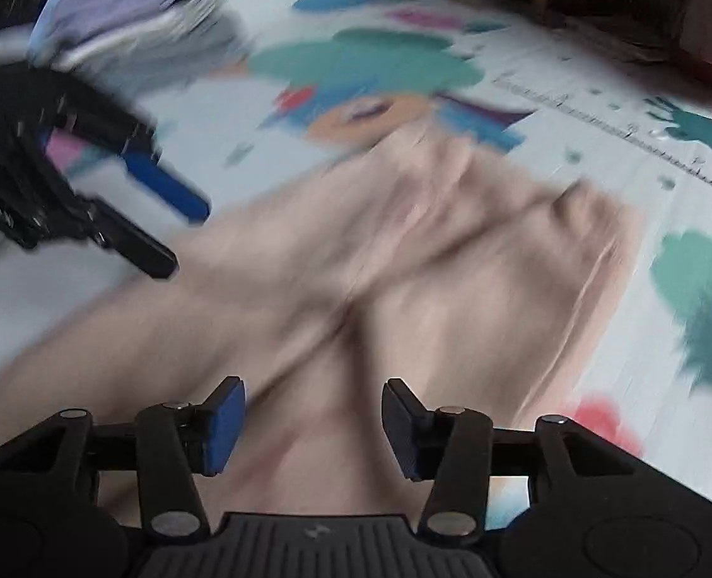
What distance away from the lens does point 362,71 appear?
60.0 cm

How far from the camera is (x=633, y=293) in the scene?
307mm

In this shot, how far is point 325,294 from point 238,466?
4.64 inches

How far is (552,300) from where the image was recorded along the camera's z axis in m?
0.254

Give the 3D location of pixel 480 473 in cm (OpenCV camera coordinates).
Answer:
(2.2, 3.1, 7.4)

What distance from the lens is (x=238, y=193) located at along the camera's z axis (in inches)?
15.26

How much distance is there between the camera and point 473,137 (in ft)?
1.514

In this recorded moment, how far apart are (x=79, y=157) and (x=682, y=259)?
24.19 inches

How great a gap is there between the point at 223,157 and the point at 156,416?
388mm

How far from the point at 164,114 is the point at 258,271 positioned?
34.9cm

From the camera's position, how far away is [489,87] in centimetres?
56.8

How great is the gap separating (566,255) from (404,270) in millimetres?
105

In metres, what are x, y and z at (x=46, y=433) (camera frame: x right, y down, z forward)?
(-0.061, 0.030, 0.076)

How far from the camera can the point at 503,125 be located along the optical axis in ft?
1.597

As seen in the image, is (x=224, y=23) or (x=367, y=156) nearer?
(x=367, y=156)

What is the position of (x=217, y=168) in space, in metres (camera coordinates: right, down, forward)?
(-0.130, -0.114, 0.420)

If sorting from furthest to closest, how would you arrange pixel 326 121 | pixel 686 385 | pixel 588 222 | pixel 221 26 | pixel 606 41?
pixel 606 41 → pixel 221 26 → pixel 326 121 → pixel 588 222 → pixel 686 385

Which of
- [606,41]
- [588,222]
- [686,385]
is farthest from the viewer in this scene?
[606,41]

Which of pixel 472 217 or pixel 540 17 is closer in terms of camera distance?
pixel 472 217

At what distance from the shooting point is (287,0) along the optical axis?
2.873 feet

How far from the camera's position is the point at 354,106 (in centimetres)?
51.2

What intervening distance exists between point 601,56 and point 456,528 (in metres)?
0.950

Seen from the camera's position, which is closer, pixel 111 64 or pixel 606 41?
pixel 111 64
